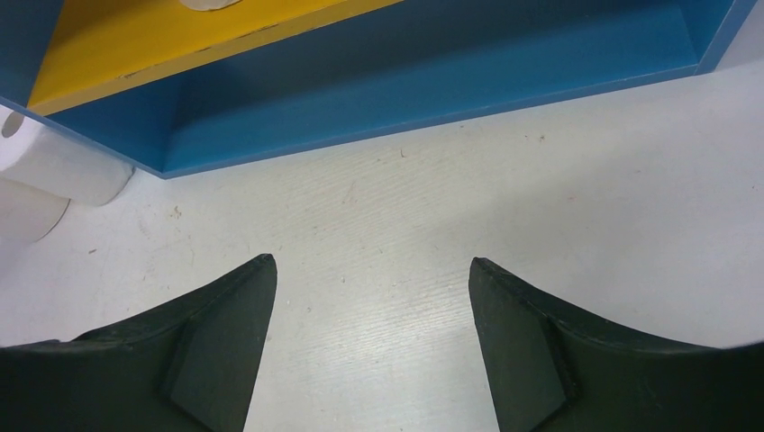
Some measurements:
<question>Which way in the image, up or down, should the robot move the lowest yellow board at (125, 42) to put it at the white paper towel roll at (49, 162)?</question>
<answer>down</answer>
<question>Which lateral side of the lowest yellow board at (125, 42), as seen in the photo, are the fingertips on?</question>
<answer>right</answer>
<question>gripper needs to line up with the white paper towel roll at (49, 162). which way should it move sideways, left or right?</question>
<answer>left</answer>
